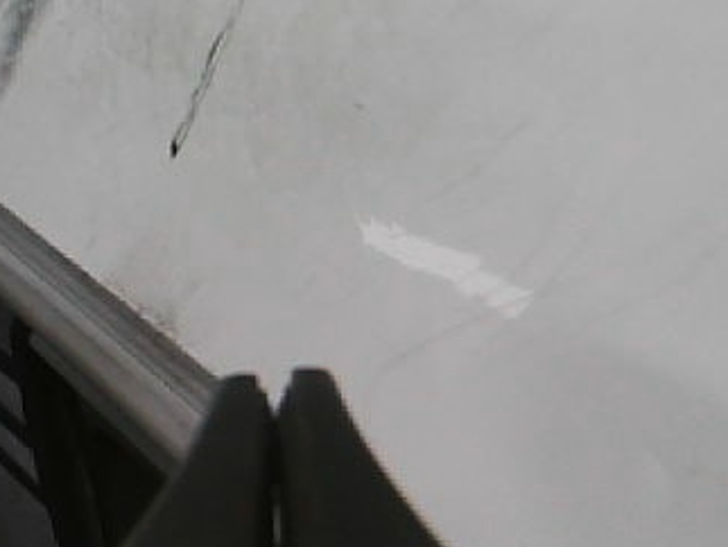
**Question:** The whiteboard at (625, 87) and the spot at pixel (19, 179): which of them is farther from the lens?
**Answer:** Probably the spot at pixel (19, 179).

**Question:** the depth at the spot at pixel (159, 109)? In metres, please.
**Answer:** 0.284 m or so.

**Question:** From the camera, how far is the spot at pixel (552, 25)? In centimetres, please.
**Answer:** Approximately 21.7 cm.

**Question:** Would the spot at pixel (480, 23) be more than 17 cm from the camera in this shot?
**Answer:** yes

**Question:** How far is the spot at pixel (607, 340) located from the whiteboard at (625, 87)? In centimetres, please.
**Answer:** It comes to 4.6 cm.

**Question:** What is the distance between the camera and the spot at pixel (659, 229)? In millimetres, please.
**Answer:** About 199 mm from the camera.

